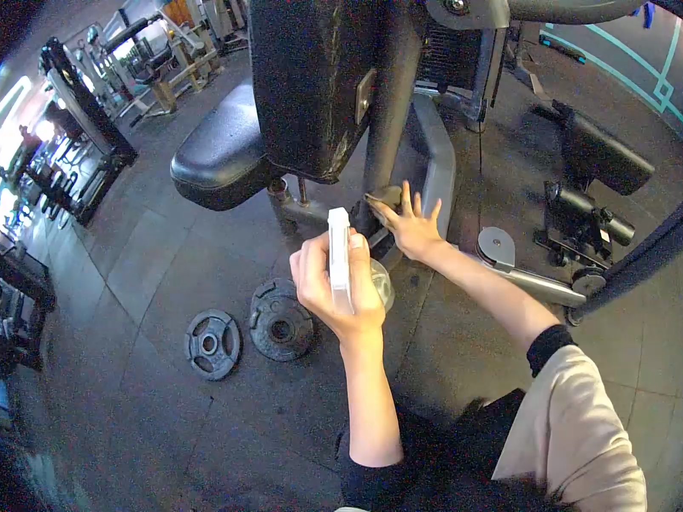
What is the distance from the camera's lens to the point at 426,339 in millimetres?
688

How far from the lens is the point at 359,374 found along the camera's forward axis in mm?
240

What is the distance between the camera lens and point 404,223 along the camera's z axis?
444 mm

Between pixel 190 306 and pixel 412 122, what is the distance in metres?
1.111

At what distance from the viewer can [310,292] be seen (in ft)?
0.734

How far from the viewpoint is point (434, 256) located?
1.279ft

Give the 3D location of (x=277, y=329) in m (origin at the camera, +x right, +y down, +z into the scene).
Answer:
(-0.174, 0.194, 0.671)

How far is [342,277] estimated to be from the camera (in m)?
0.211

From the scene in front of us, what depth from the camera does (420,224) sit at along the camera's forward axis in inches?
17.07

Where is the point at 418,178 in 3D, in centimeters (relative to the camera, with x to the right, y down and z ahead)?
(26.5, -27.0, 86.1)

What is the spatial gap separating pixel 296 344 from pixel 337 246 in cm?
52.3

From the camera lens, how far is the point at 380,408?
23.8 cm

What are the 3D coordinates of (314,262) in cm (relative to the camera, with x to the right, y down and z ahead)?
(-2.4, 0.6, 22.9)

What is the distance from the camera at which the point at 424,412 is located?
0.623 metres

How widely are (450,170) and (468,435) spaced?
86.5 centimetres
